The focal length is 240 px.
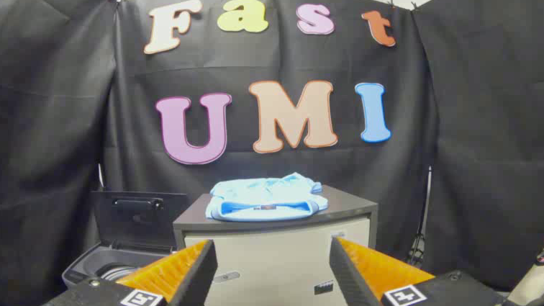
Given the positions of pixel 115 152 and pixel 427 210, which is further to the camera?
pixel 427 210

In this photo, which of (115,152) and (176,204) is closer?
(176,204)

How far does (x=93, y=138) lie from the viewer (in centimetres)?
71.2

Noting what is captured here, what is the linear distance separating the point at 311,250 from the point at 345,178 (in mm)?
574

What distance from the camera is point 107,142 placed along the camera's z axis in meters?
0.788

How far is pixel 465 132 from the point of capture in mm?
801

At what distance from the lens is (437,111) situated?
37.23 inches

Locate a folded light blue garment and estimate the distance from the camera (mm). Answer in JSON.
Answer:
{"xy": [266, 198], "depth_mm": 461}

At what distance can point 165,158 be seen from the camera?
873 mm

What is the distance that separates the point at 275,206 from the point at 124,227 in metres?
0.544

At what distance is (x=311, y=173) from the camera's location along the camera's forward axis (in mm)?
901

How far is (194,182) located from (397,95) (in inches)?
38.12

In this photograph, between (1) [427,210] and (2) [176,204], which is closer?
(2) [176,204]

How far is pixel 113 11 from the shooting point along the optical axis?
2.440 ft

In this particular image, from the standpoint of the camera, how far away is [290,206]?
1.356 feet

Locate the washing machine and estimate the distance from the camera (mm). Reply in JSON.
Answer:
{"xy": [111, 270], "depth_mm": 494}

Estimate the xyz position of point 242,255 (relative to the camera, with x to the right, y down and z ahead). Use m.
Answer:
(-0.053, 0.210, 0.381)

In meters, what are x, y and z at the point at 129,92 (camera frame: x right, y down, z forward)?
(-0.598, -0.283, 0.829)

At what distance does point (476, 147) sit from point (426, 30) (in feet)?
2.406

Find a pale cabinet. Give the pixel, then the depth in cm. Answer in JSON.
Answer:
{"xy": [278, 300], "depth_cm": 40.0}
